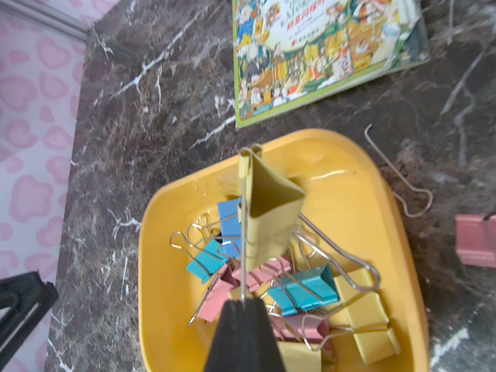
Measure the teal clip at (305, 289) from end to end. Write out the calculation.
Physical span ≈ 5.2 cm
Endpoints: (273, 299), (334, 282)
Apparent span = sqrt((334 - 273)^2 + (299 - 282)^2) = 63 px
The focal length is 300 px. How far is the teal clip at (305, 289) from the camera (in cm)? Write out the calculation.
Depth = focal length * physical span / apparent span = 300 * 5.2 / 63 = 24.8 cm
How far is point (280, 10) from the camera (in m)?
0.32
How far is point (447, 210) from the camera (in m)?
0.20
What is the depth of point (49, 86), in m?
0.69
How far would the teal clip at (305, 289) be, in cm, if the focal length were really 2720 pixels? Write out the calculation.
Depth = focal length * physical span / apparent span = 2720 * 5.2 / 63 = 224.5 cm
